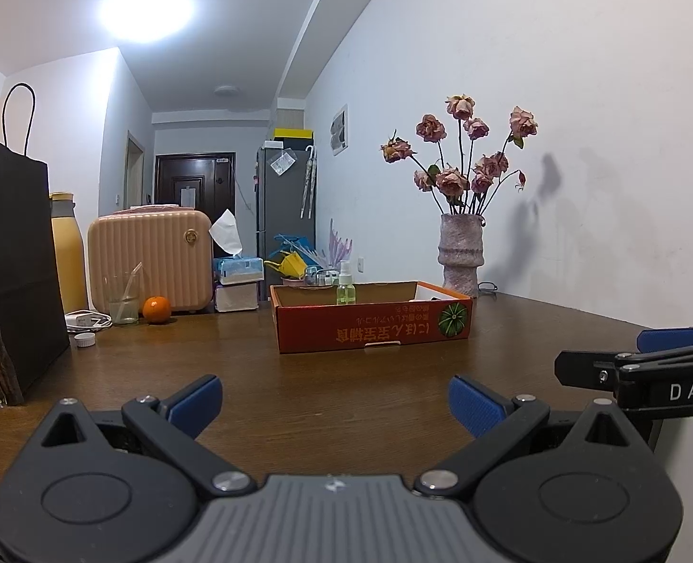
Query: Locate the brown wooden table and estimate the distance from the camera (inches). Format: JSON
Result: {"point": [320, 382], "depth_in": 16.1}
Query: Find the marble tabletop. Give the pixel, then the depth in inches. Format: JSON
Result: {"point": null, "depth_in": null}
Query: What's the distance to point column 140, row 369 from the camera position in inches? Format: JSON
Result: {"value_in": 16.4}
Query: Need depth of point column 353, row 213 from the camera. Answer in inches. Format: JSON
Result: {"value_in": 95.2}
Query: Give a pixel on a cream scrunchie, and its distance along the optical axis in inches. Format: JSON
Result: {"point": null, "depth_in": null}
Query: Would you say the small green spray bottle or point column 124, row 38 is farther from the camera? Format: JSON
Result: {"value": "point column 124, row 38"}
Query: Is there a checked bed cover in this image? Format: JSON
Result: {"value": false}
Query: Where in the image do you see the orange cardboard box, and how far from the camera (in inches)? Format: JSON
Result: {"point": [372, 327], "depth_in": 21.0}
